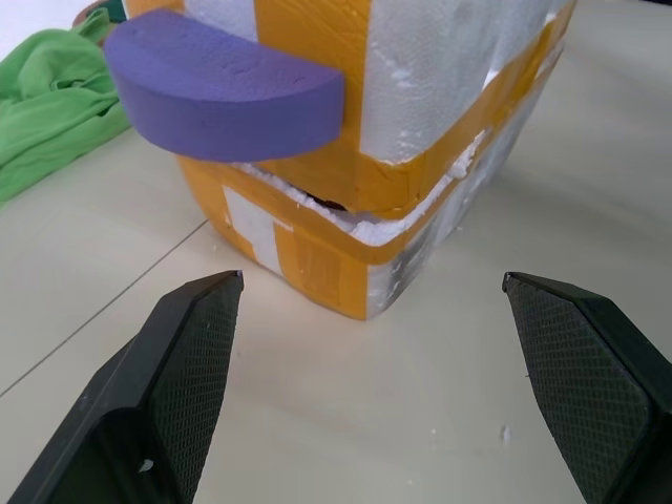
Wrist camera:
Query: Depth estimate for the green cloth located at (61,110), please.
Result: About 387 mm
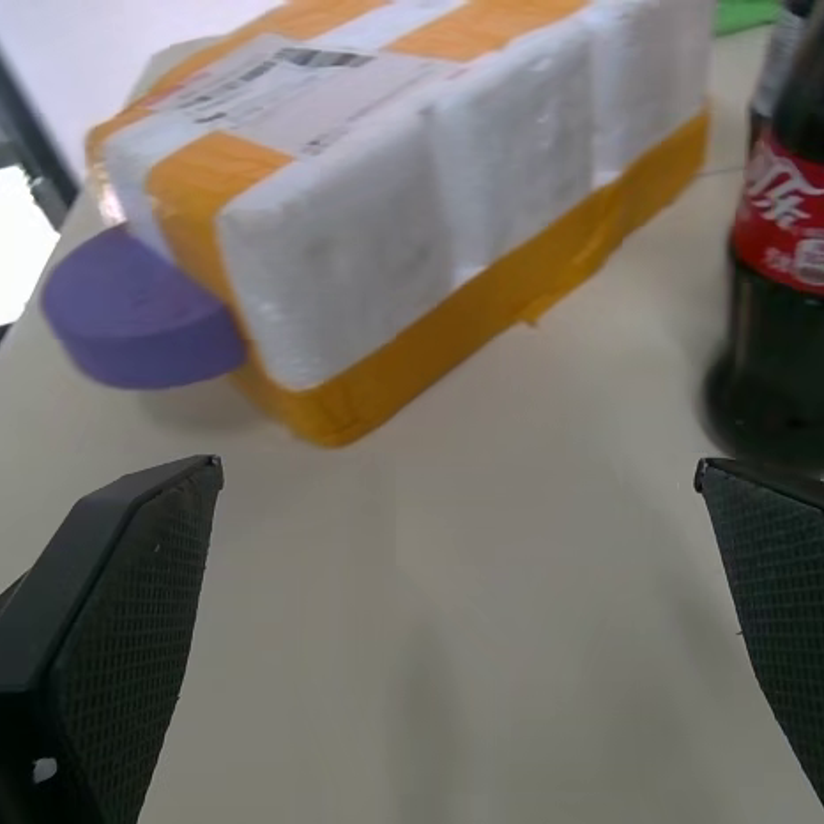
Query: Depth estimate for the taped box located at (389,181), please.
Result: About 231 mm
